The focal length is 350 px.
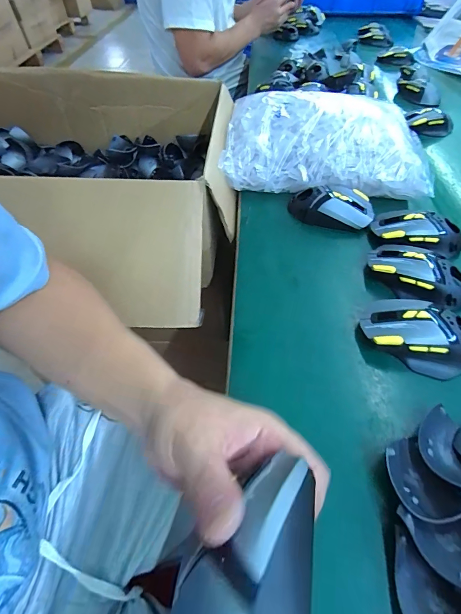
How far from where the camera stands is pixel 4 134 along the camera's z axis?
0.691 meters

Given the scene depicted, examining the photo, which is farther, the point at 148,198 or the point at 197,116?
the point at 197,116

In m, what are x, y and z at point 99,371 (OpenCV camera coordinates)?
(-0.102, 0.046, 0.302)

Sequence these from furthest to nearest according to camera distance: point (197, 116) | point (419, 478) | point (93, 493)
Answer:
point (197, 116)
point (93, 493)
point (419, 478)

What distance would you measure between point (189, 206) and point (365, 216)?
0.787 feet

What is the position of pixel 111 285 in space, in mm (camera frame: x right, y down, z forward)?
(-140, -32, 433)

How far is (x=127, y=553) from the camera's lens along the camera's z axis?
1.274ft

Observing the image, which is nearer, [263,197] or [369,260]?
[369,260]

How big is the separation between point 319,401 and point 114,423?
0.242 m

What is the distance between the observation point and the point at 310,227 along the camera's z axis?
0.481m

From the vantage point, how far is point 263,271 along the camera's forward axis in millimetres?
439

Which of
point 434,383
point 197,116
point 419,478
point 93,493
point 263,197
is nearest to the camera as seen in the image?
point 419,478

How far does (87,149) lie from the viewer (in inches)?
29.51

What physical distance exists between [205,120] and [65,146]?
0.300m

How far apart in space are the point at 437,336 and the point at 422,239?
14.9 cm

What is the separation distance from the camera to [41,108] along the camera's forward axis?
693 mm

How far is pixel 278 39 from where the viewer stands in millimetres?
1026

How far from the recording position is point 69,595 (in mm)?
365

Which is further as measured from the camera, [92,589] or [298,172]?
[298,172]

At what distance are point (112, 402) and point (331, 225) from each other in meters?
0.345

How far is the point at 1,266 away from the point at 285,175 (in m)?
0.374

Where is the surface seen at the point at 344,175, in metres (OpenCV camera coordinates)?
(0.168, -0.195, 0.476)

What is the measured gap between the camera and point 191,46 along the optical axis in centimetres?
86.1
